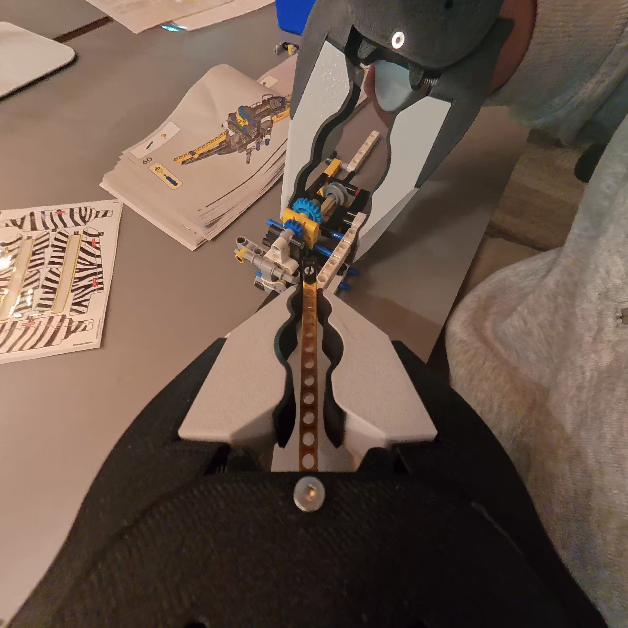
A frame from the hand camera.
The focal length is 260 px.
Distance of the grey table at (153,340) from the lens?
19.0 centimetres
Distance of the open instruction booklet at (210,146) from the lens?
26.7 centimetres
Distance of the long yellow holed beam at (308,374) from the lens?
12.4 centimetres
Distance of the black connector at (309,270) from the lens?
14.4 centimetres
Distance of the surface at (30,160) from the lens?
25.8 centimetres
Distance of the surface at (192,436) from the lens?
6.4 centimetres
